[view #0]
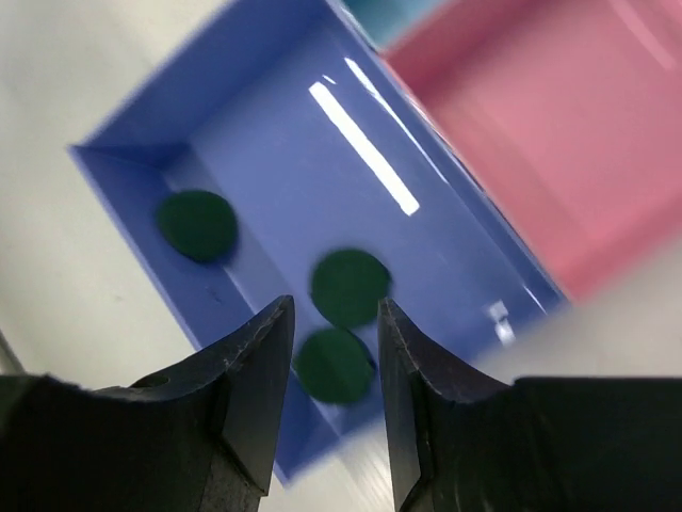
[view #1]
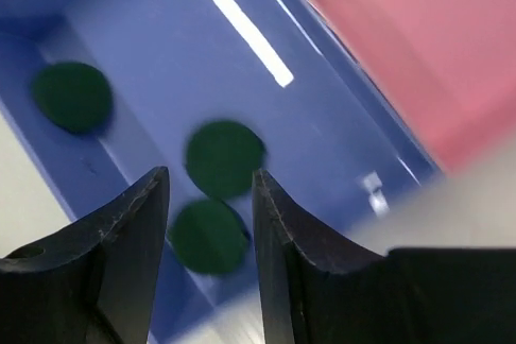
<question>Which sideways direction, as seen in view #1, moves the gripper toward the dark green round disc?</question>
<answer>left</answer>
